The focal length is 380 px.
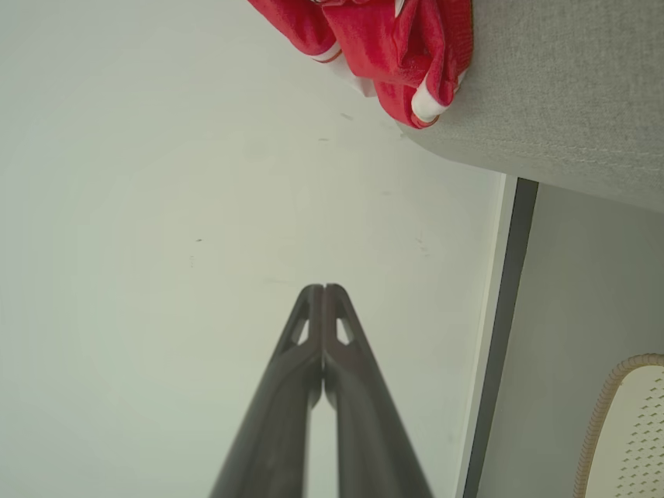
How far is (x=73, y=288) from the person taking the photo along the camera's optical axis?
0.629 meters

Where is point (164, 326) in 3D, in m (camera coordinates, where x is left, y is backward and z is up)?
(0.303, -0.668, -0.139)

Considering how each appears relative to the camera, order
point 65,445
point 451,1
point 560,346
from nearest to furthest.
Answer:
point 451,1 < point 560,346 < point 65,445

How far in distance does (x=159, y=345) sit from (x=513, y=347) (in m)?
0.690

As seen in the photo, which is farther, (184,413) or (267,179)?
(184,413)

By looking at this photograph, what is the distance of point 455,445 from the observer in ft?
2.747

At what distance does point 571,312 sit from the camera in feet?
1.934

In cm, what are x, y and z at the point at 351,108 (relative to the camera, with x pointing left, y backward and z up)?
(-2.9, -57.9, 20.9)

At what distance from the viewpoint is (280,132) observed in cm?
58.1

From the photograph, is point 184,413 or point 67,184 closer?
point 67,184

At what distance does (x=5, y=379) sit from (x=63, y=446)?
7.27 inches

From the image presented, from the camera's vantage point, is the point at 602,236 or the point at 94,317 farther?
the point at 94,317

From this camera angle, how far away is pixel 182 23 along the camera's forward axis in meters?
0.523

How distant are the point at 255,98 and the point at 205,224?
0.683 feet

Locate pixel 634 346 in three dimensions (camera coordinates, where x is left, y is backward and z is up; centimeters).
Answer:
(-41.1, -48.0, -13.1)

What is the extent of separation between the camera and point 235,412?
2.459ft

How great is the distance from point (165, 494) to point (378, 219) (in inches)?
30.84

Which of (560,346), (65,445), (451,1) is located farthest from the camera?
(65,445)

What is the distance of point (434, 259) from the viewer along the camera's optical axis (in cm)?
67.3

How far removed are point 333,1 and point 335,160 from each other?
1.233 feet

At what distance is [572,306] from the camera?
58.6cm

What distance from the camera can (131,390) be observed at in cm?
70.5

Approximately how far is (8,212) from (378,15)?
25.09 inches
